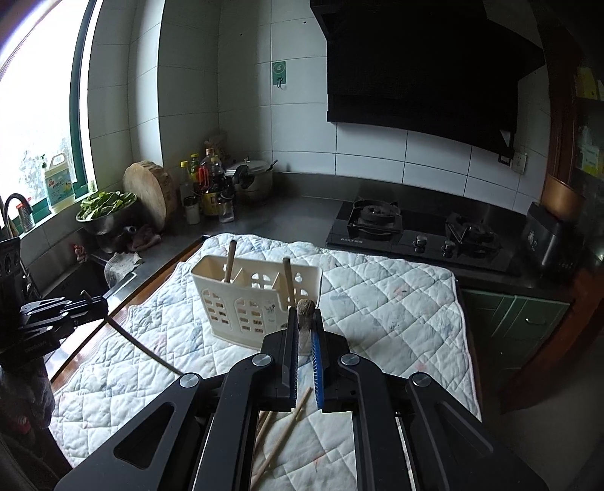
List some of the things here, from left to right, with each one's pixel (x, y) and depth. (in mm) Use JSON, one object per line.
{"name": "round wooden cutting board", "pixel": [154, 188], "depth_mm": 689}
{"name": "white plastic basket", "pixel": [253, 306], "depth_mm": 319}
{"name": "metal cooking pot", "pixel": [253, 181], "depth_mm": 983}
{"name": "black gas stove", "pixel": [365, 225], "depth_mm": 817}
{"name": "white quilted mat", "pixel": [403, 316], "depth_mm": 432}

